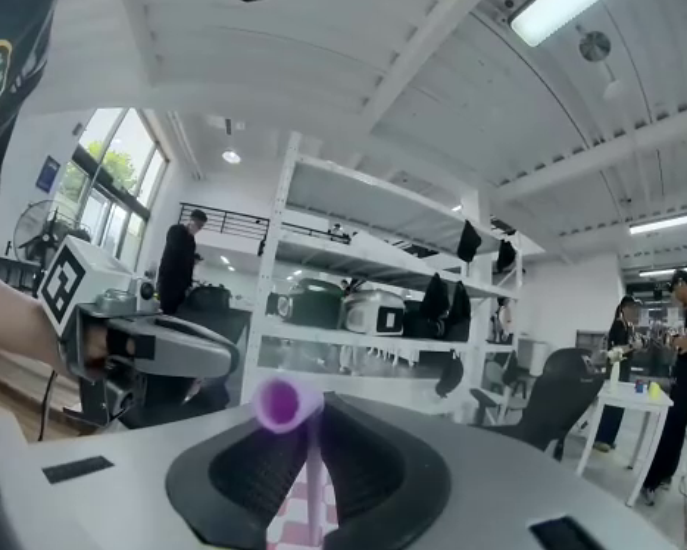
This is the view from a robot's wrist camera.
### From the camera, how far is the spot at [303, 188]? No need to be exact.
Approx. 131 cm.

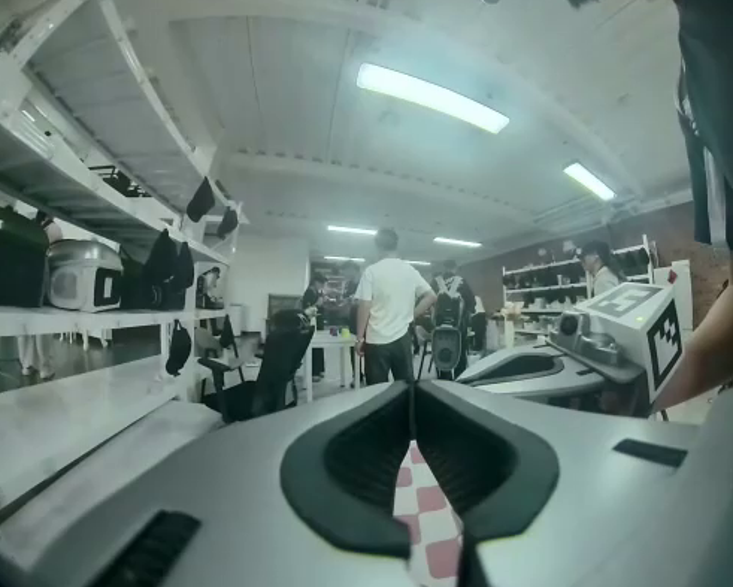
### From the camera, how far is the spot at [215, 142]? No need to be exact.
Approx. 189 cm.

